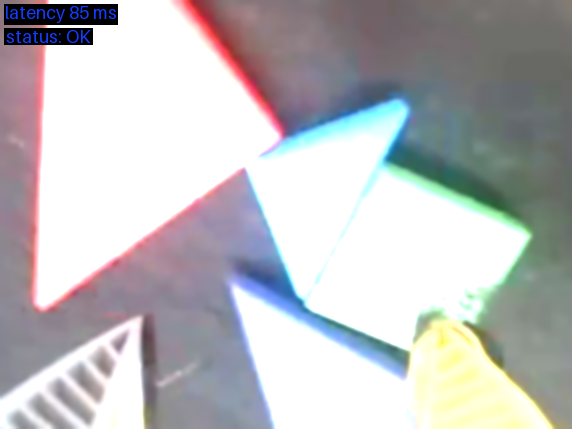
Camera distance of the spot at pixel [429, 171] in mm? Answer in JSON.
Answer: {"estimate_mm": 179}
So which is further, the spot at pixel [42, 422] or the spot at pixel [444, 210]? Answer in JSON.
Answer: {"estimate": "spot at pixel [444, 210]"}
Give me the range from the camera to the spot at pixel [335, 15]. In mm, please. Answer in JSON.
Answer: {"estimate_mm": 171}
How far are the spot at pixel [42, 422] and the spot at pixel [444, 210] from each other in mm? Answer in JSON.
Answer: {"estimate_mm": 100}
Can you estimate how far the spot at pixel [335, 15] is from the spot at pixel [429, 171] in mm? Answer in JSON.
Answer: {"estimate_mm": 38}
